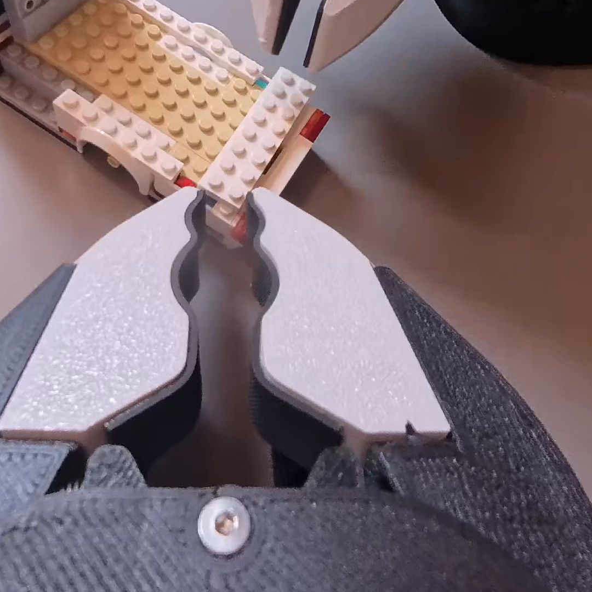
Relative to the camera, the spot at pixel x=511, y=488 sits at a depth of 6.7cm.
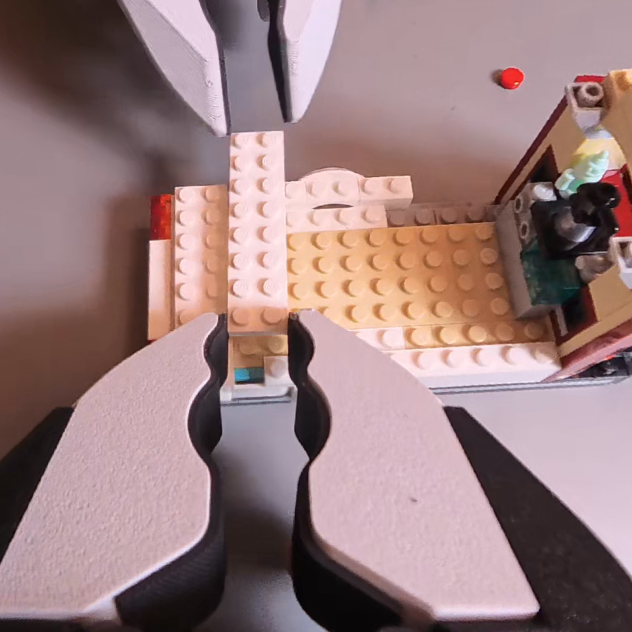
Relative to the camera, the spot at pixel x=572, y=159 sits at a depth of 14.5cm.
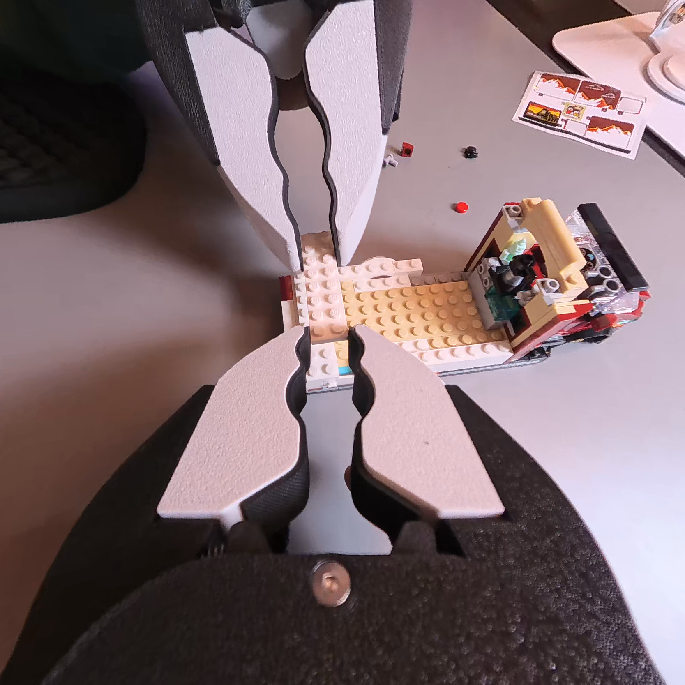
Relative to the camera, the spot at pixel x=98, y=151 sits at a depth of 22.0cm.
